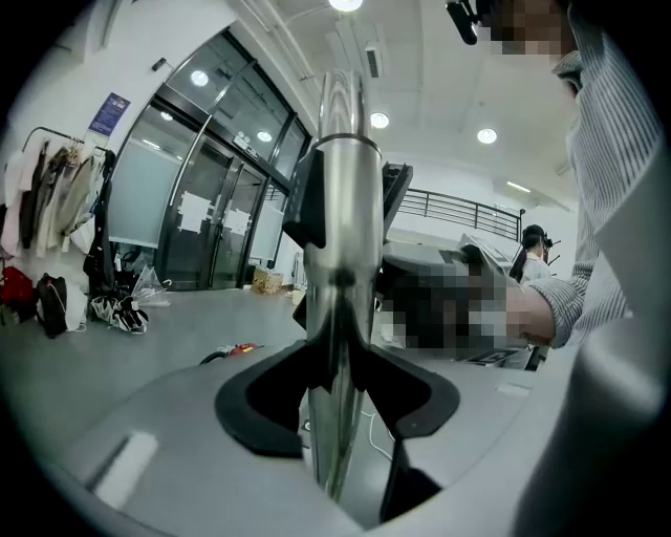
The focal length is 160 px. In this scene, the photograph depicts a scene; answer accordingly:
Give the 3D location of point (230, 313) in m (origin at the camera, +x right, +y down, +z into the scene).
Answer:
(-1.493, 0.657, 1.959)

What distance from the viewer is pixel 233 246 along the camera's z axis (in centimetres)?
280.4

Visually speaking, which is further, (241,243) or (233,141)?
(241,243)

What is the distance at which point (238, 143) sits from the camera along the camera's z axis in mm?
2129

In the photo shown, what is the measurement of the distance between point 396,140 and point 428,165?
1.343 m

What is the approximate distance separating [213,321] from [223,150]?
2717mm

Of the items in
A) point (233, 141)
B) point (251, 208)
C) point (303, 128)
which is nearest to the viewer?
point (233, 141)

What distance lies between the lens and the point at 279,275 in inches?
142.78

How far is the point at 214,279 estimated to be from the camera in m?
2.545

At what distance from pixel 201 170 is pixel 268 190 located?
1.773 metres

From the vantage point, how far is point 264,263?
3.898 m

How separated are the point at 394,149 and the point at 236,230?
214.09 inches

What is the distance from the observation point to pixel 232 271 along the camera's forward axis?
2912mm

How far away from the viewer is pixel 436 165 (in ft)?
13.553

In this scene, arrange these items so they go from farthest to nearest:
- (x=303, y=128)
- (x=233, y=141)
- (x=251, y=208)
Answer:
1. (x=303, y=128)
2. (x=251, y=208)
3. (x=233, y=141)

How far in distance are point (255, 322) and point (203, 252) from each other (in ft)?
5.129

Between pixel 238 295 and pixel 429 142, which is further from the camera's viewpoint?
pixel 429 142

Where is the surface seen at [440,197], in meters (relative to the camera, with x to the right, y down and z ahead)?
(3.193, -2.102, 4.070)

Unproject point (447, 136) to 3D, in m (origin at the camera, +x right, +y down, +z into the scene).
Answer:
(3.510, -4.100, 3.514)

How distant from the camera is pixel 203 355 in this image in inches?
39.83

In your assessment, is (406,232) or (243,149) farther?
(406,232)

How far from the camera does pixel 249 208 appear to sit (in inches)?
115.50

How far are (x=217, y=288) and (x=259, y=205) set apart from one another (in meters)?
1.941
